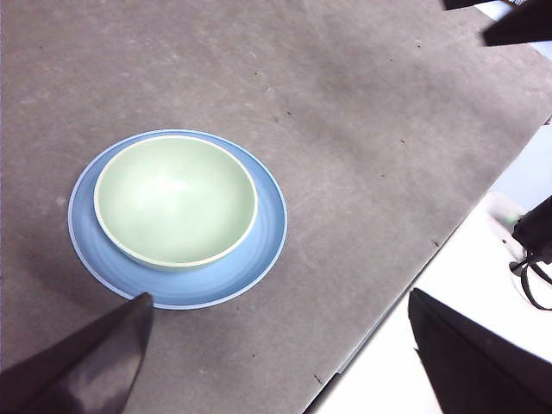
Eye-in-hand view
Q: What's the fingertip-to-target distance if the target is the green bowl located at x=172, y=197?
[A] 0.177m
[B] 0.302m
[C] 0.104m
A: B
Q: Need the left-right offset of the blue plate located at x=268, y=226 wrt the fingertips. [m]
A: left 0.015m
Q: What's the remaining forward stroke to the blue plate located at x=268, y=226?
[A] 0.126m
[B] 0.060m
[C] 0.267m
A: C
